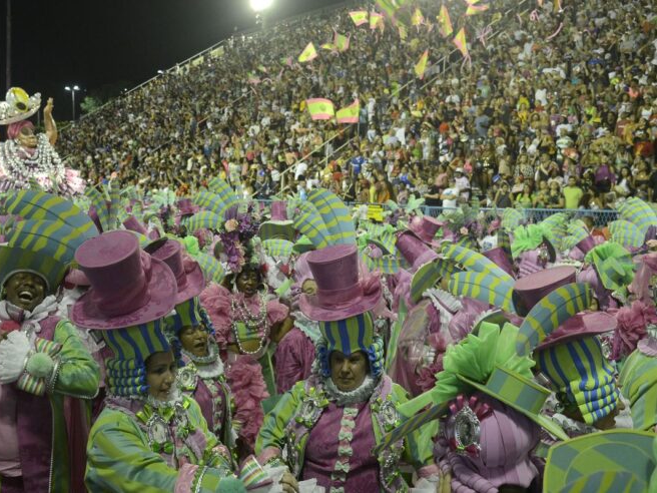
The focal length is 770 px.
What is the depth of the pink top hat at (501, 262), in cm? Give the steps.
Edge pixels: (483, 252), (514, 276)
True size ≈ 29.8 cm
Apparent size = √((514 − 483)² + (276 − 252)²) = 39 px
Distance from the camera = focal length × true size ÷ apparent size = 770 × 29.8 ÷ 39 = 588.4 cm
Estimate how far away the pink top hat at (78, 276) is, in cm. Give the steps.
Edge pixels: (64, 282), (89, 282)
True size ≈ 12.3 cm
Apparent size = 89 − 64 = 25 px
Distance from the camera = focal length × true size ÷ apparent size = 770 × 12.3 ÷ 25 = 378.8 cm
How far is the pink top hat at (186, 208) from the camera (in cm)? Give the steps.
Edge pixels: (176, 207), (197, 207)
True size ≈ 32.3 cm
Apparent size = 197 − 176 = 21 px
Distance from the camera = focal length × true size ÷ apparent size = 770 × 32.3 ÷ 21 = 1184.3 cm
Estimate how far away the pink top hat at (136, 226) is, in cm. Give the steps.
Edge pixels: (126, 217), (146, 236)
True size ≈ 24.2 cm
Apparent size = √((146 − 126)² + (236 − 217)²) = 28 px
Distance from the camera = focal length × true size ÷ apparent size = 770 × 24.2 ÷ 28 = 665.5 cm
